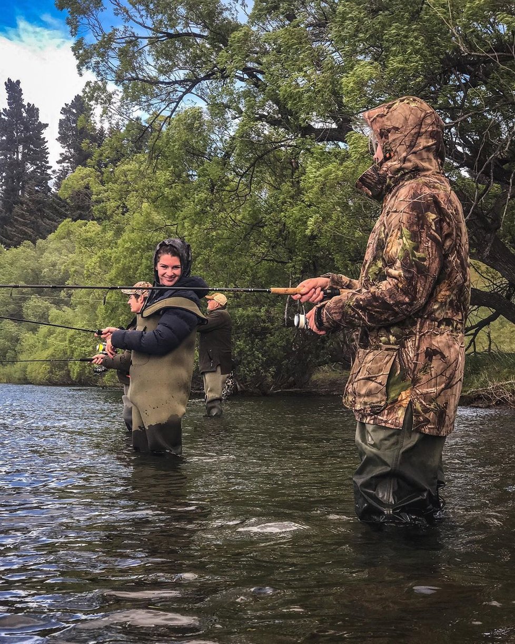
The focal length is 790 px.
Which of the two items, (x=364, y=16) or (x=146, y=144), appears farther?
(x=146, y=144)

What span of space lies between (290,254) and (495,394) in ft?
32.2

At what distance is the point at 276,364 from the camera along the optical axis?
28.0 metres

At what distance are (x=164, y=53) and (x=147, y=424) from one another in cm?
2050

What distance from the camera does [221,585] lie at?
3.73 m

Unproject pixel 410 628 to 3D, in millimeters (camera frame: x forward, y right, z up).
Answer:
(3082, 599, -1199)

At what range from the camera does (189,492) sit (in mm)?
6305

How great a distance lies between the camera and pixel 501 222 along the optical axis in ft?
47.4

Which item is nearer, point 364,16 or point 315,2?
point 364,16

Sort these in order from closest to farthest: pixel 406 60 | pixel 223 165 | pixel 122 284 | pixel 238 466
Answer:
pixel 238 466
pixel 406 60
pixel 223 165
pixel 122 284

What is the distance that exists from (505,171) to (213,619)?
1521cm

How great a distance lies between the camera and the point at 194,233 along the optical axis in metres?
26.8

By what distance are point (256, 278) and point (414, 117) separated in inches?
896

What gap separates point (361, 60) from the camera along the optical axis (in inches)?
641

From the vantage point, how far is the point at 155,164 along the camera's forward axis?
2731 centimetres

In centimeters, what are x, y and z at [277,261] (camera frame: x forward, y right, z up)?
(2617, 65, 201)

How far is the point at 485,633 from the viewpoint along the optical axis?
305cm

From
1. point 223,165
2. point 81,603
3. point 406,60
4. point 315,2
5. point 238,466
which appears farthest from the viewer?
point 223,165

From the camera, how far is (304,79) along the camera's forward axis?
1880cm

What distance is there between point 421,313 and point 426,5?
41.8 feet

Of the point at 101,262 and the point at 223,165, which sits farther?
the point at 101,262

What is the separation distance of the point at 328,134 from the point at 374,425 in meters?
17.3

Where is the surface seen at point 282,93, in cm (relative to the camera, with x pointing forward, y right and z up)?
(1941, 61, 562)
